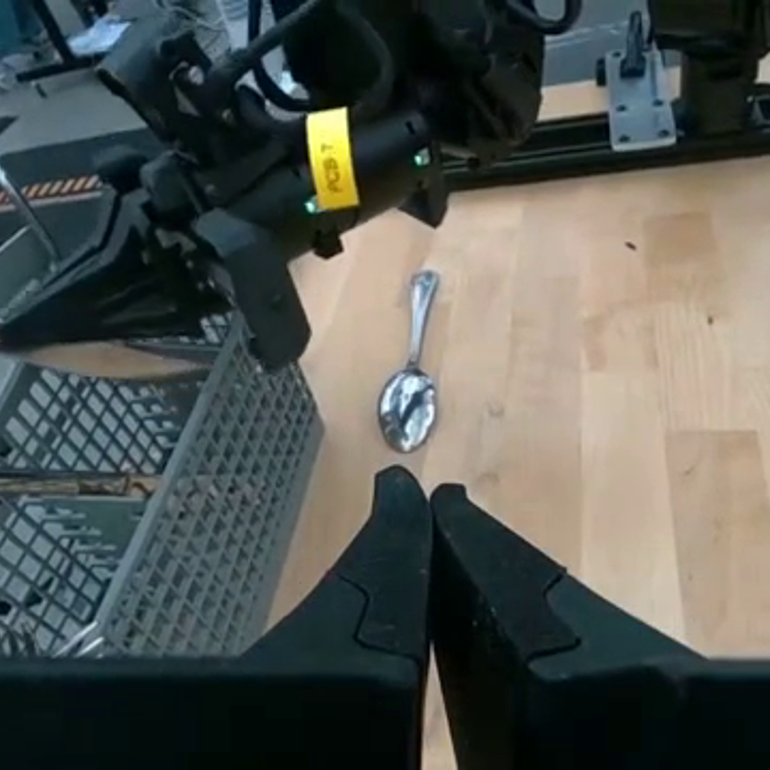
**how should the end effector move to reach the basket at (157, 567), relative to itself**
0.100 m left, then 0.110 m down, then 0.146 m forward

